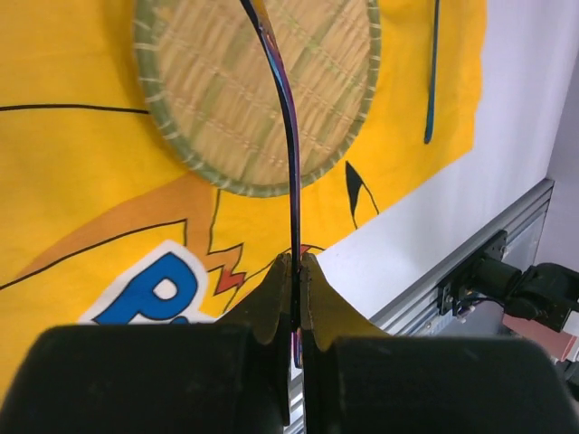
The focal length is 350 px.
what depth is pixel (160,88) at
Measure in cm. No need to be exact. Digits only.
18

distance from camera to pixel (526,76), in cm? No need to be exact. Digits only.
48

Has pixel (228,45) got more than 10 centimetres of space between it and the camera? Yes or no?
Yes

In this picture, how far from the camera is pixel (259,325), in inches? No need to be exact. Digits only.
3

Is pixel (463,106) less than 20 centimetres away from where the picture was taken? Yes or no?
No

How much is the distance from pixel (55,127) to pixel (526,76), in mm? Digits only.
560

